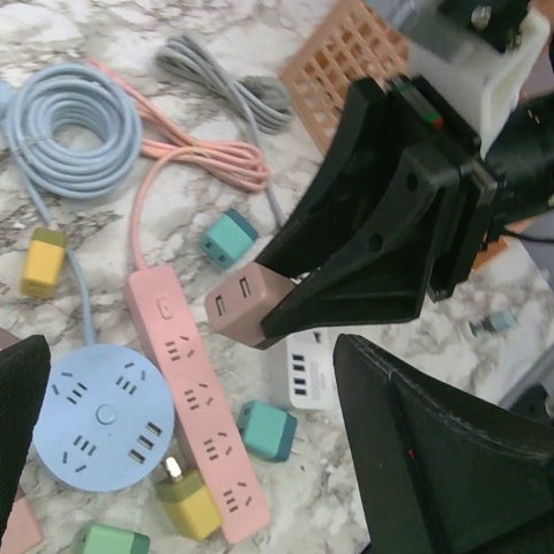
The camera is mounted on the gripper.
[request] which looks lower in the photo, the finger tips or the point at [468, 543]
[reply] The point at [468, 543] is lower in the photo.
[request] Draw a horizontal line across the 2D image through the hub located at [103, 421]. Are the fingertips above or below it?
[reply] In the 2D image, the fingertips are above the hub located at [103, 421].
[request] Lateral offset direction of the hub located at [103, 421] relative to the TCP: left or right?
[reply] Pretty sure it's left.
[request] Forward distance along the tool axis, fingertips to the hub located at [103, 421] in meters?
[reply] 0.077 meters.
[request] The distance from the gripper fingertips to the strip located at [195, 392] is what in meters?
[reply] I'd put it at 0.269 meters.
